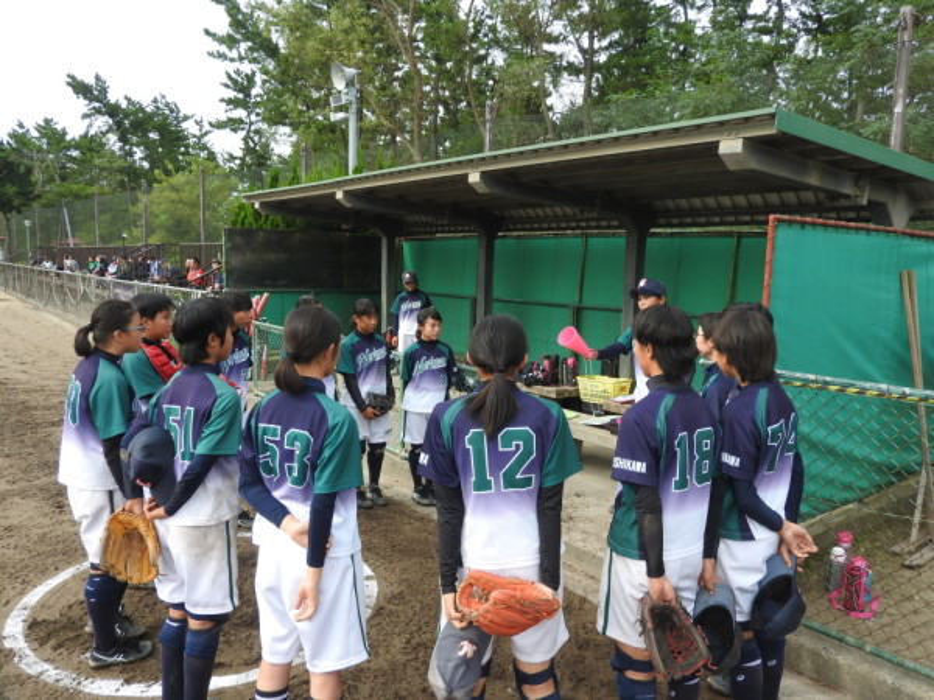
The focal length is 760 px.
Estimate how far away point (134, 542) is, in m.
2.555
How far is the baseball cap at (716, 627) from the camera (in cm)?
243.0
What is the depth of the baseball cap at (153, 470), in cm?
252.0
